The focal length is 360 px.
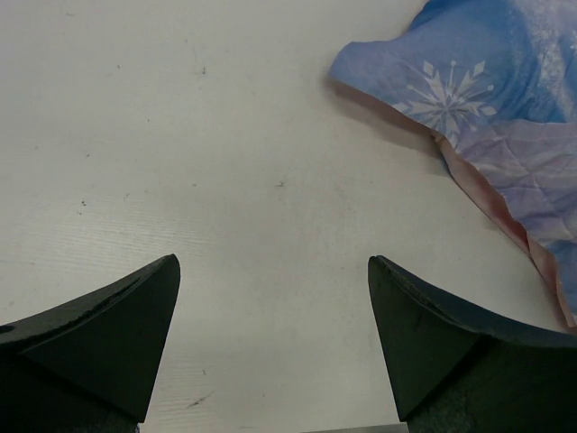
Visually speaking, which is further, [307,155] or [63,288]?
[307,155]

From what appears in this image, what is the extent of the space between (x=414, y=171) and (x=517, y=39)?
20.2 centimetres

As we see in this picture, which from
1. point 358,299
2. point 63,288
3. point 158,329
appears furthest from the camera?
point 358,299

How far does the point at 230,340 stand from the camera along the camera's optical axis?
0.389 meters

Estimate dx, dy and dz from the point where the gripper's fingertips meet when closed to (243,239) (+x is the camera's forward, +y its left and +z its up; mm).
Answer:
(266, 45, -5)

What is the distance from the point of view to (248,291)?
1.332ft

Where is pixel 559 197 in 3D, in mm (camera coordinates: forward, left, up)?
(483, -377, 32)

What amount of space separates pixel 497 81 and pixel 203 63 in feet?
1.192

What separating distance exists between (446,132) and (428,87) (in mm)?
73

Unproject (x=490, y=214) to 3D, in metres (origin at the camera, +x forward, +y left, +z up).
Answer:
(0.571, -0.332, 0.010)

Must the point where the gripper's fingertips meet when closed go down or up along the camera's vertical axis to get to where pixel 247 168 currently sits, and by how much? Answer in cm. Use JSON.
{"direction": "up", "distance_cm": 8.1}

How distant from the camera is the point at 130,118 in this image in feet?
1.281

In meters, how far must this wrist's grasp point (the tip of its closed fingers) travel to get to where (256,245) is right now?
0.273

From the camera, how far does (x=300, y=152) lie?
1.527ft

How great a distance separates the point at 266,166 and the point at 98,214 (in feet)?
0.644

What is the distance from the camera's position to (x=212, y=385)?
0.373 meters

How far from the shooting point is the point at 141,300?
111 millimetres

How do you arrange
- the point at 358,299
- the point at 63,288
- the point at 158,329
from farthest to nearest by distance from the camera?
the point at 358,299, the point at 63,288, the point at 158,329

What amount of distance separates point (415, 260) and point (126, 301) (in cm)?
46.5

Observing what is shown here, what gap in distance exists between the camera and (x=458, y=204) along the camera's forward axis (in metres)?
0.556

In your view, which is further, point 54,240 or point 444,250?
point 444,250

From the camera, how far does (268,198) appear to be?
436 mm

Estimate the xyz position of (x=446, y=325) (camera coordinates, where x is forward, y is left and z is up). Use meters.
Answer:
(0.077, -0.035, -0.023)

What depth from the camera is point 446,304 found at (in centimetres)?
9.0

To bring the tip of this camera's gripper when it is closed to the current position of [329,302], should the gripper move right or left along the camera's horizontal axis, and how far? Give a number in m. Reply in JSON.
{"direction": "right", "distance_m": 0.058}

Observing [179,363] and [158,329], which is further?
[179,363]

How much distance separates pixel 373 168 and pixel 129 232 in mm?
331
